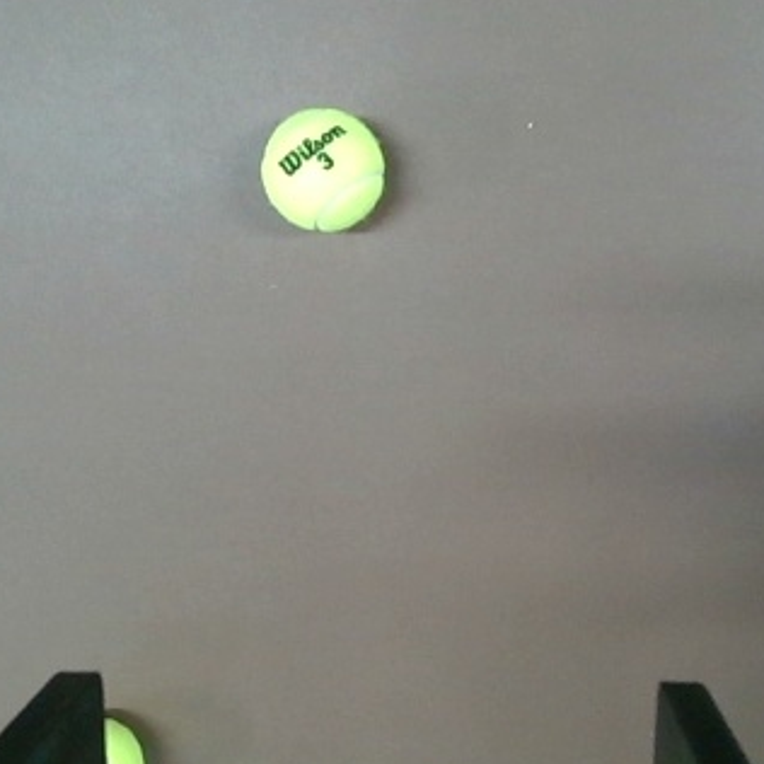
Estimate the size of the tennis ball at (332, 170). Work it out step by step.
True size ≈ 6.6 cm
Opposite edges: (262, 170), (383, 170)
Size in the image = 383 - 262 = 121 px
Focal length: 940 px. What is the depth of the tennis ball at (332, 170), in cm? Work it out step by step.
Distance = focal length × true size / size in the image = 940 × 6.6 / 121 = 51.3 cm
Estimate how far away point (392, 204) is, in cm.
56.8
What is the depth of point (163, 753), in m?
0.645
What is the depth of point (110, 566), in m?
0.619
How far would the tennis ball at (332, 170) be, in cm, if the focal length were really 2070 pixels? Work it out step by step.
Distance = focal length × true size / size in the image = 2070 × 6.6 / 121 = 112.9 cm
